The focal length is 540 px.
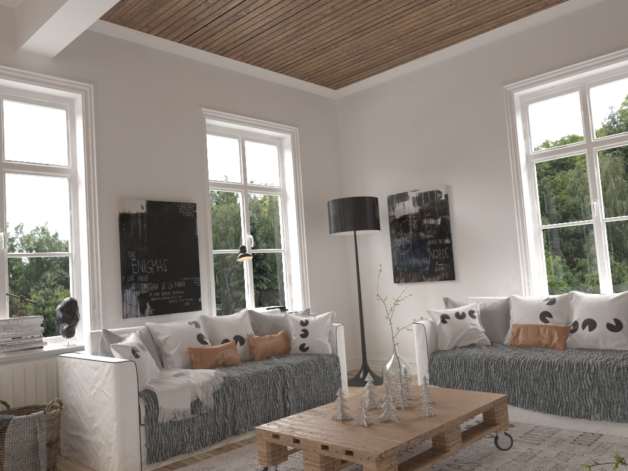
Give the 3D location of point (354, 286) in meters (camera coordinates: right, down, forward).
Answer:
(0.45, 0.55, 5.97)

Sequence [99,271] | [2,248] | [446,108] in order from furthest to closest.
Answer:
[446,108] > [99,271] > [2,248]

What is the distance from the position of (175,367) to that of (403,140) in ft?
10.5

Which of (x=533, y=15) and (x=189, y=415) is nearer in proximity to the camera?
(x=189, y=415)

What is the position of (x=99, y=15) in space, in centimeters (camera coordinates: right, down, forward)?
(-132, -135, 334)

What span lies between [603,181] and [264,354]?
306 centimetres

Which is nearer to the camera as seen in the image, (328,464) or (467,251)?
(328,464)

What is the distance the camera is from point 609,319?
350 cm

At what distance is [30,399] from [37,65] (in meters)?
2.28

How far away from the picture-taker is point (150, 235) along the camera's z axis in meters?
4.29

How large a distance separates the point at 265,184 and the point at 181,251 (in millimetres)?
1370

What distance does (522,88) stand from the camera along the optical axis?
471 cm

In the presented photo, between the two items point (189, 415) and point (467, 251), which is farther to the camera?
point (467, 251)

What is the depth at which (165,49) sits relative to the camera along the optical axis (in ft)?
15.1

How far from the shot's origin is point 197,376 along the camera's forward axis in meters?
3.41

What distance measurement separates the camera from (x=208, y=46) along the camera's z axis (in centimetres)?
473

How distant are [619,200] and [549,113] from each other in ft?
3.13

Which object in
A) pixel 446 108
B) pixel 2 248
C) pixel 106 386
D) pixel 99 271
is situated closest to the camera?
pixel 106 386

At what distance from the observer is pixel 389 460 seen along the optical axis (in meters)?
2.23

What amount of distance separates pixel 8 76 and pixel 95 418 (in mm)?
2365

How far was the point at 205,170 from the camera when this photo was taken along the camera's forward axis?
4790mm

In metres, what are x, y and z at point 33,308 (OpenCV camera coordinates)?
(-1.99, 0.51, 3.85)

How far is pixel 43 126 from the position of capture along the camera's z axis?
403 centimetres
